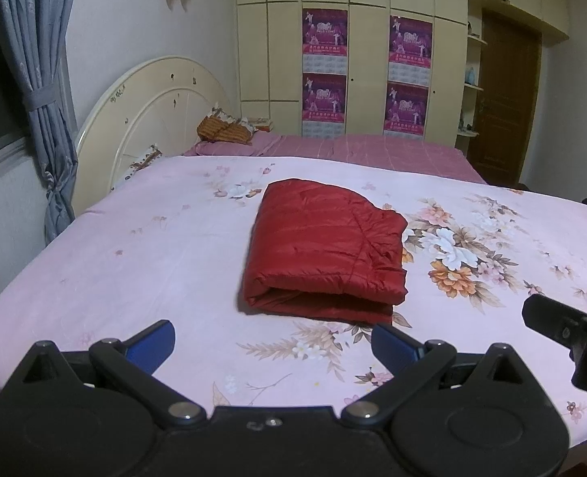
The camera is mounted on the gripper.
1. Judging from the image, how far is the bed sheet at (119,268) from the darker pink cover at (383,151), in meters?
Approximately 1.768m.
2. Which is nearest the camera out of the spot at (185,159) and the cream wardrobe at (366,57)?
The spot at (185,159).
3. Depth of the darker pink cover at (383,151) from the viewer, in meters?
Approximately 1.856m.
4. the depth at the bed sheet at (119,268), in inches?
Approximately 17.9in.
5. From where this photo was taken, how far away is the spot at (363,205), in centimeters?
Approximately 53.3cm.
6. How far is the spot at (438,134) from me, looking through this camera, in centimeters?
Approximately 244.8cm.
